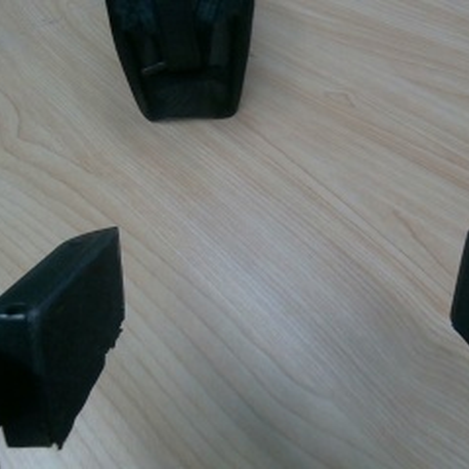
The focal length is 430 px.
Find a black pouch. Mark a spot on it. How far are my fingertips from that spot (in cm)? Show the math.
Where the fingertips would meet: at (279, 258), depth ≈ 11.2 cm
Black pouch: at (180, 51), depth ≈ 21.7 cm
Ahead = object depth - fingertip depth = 21.7 - 11.2 = 10.5 cm
Right of the fingertips ≈ -4.2 cm
Down from the fingertips ≈ -10.0 cm
Distance = √(ahead² + right² + down²) = √(10.5² + (-4.2)² + (-10.0)²) = 15.1 cm
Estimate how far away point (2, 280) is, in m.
0.19
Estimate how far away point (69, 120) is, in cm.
25.9
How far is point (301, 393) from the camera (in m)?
0.16
